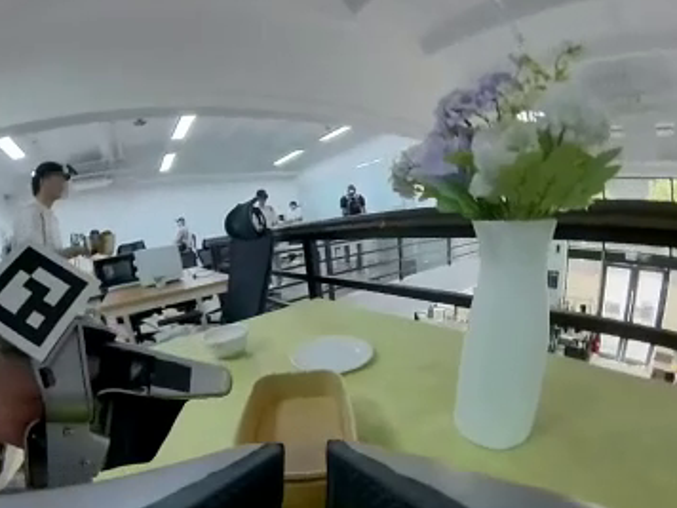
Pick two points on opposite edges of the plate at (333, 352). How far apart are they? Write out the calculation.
True span ≈ 14.8 cm
Opposite edges: (293, 354), (373, 354)
Apparent span = 373 - 293 = 80 px
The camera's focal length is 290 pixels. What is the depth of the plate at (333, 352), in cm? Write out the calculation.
Depth = focal length · true span / apparent span = 290 · 14.8 / 80 = 53.6 cm
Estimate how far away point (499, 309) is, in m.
0.242
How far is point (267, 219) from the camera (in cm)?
126.4
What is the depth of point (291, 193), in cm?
518.1
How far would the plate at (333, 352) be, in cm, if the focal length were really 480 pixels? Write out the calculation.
Depth = focal length · true span / apparent span = 480 · 14.8 / 80 = 88.8 cm
